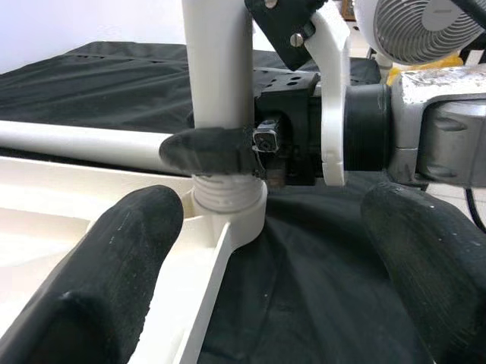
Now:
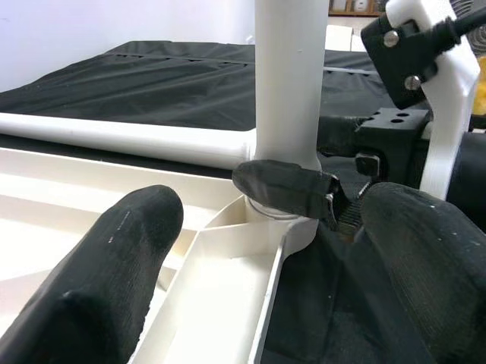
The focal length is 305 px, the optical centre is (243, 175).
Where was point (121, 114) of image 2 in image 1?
[75, 117]
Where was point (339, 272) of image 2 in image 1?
[277, 271]
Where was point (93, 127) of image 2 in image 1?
[42, 131]
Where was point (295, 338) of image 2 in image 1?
[228, 337]
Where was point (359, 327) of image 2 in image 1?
[291, 323]
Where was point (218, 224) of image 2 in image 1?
hidden
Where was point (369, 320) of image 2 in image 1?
[301, 316]
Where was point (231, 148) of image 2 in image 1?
hidden
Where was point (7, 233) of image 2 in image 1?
out of view
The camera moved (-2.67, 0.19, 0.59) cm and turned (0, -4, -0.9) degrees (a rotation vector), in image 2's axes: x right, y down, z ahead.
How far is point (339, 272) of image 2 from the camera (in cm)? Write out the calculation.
In image 1: (277, 271)
Lens distortion: small
Without the rotation = (277, 271) rotated by (0, 4, 0.9) degrees = (297, 273)
Parallax in x = 297 - 339 = -42 px
Pixels from centre = 297 - 243 = 54 px
Depth = (focal length × move right - pixels from centre × move ahead) / parallax = (305 × (-2.67) - 54 × 0.59) / (-42) = (-814.35 - 31.86) / (-42) = -846.21 / (-42) = 20.1 cm
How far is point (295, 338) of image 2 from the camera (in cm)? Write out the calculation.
In image 1: (228, 337)
Lens distortion: small
Without the rotation = (228, 337) rotated by (0, 4, 0.9) degrees = (247, 337)
Parallax in x = 247 - 295 = -48 px
Pixels from centre = 247 - 243 = 4 px
Depth = (focal length × move right - pixels from centre × move ahead) / parallax = (305 × (-2.67) - 4 × 0.59) / (-48) = (-814.35 - 2.36) / (-48) = -816.71 / (-48) = 17.0 cm
